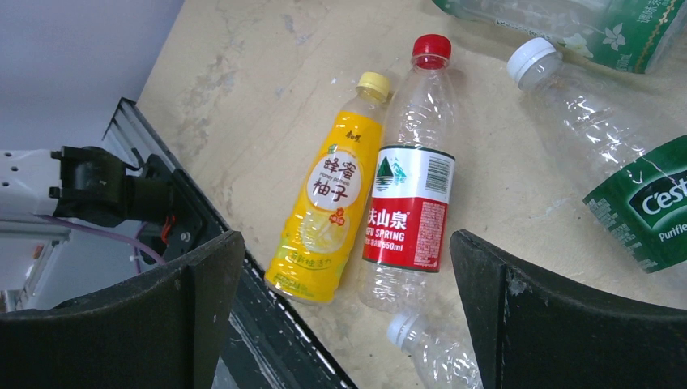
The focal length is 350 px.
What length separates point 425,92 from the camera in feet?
0.912

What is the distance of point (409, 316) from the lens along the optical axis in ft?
0.884

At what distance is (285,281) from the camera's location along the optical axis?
0.981 ft

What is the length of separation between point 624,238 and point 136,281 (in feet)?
0.808

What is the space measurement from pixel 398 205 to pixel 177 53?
21.26 inches

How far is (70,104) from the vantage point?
623 mm

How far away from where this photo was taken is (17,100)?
22.50 inches

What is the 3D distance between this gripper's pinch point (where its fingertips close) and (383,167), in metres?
0.134

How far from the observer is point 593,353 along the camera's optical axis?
6.2 cm

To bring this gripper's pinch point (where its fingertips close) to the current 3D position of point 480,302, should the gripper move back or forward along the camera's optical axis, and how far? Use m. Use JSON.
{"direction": "back", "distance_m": 0.033}

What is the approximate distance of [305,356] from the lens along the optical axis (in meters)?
0.359

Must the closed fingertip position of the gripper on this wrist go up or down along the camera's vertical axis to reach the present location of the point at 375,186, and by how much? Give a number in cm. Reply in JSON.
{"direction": "up", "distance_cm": 2.6}

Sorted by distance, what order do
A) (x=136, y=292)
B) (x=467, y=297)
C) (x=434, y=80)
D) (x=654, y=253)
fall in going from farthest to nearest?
(x=434, y=80) > (x=654, y=253) > (x=467, y=297) > (x=136, y=292)

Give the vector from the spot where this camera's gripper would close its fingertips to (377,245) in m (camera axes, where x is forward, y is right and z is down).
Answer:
(0.115, 0.023, 0.019)

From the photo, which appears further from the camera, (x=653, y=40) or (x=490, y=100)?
(x=490, y=100)

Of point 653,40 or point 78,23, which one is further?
point 78,23

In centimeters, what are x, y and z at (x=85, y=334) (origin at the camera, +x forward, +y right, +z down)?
(6.1, -4.7, 2.4)

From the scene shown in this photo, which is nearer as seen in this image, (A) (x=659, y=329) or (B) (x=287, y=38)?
(A) (x=659, y=329)

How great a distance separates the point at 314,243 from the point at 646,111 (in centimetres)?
24.2

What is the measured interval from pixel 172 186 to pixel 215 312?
0.456m

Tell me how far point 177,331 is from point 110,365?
2.6 cm

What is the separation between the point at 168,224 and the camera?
1.656 feet

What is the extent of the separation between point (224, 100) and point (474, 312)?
1.572 feet

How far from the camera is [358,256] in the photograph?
13.61 inches

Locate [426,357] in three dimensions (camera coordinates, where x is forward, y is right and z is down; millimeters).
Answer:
(252, 55, 115)

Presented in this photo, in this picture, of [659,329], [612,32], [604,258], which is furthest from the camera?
[604,258]

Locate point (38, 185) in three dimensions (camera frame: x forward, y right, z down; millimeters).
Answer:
(370, -335, -14)
